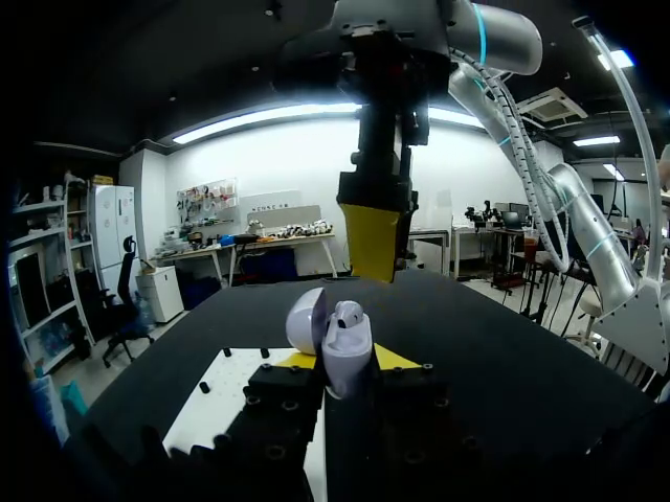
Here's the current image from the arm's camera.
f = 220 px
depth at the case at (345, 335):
0.11 m
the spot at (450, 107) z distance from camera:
2.35 m
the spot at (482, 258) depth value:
3.33 m
